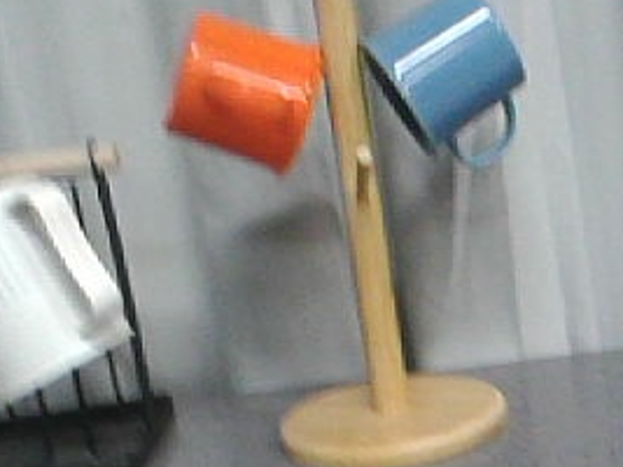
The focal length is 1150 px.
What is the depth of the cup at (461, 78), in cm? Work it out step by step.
True size ≈ 7.3 cm
Endpoints: (401, 119), (514, 44)
Apparent size = √((514 − 401)² + (119 − 44)²) = 136 px
Depth = focal length × true size ÷ apparent size = 1150 × 7.3 ÷ 136 = 61.7 cm
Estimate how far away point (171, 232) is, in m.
0.785
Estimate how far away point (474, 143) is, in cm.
69.5
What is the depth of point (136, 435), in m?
0.705
